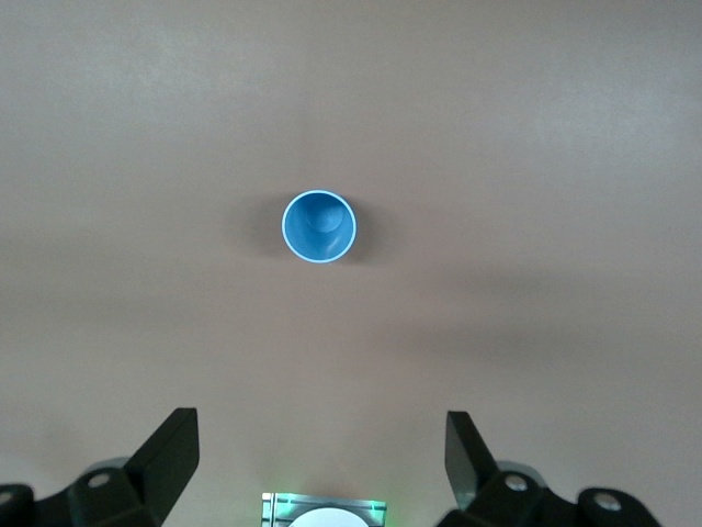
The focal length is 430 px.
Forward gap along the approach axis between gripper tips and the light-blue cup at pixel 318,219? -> about 0.400 meters
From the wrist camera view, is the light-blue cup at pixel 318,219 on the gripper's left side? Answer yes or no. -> yes
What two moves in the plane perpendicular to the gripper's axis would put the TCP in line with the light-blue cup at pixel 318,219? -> left by 0.031 meters, up by 0.074 meters
